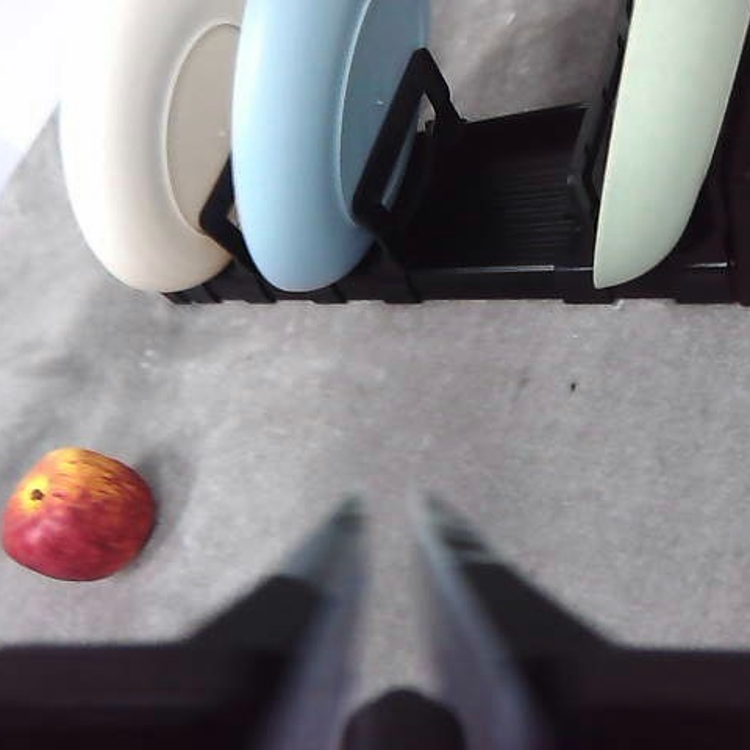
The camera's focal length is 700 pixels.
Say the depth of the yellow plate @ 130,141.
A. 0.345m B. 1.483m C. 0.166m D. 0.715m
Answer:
A.
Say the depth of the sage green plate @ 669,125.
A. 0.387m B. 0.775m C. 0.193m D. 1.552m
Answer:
C.
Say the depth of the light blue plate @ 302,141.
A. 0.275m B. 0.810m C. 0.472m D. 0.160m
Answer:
A.
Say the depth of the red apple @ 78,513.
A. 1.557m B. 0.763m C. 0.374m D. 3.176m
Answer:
C.
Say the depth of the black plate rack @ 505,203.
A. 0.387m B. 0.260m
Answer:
A.
